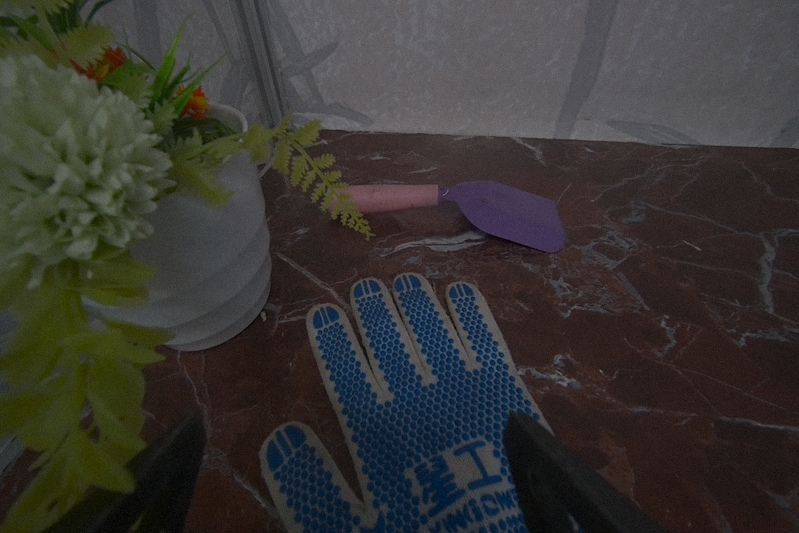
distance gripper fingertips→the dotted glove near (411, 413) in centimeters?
8.6 centimeters

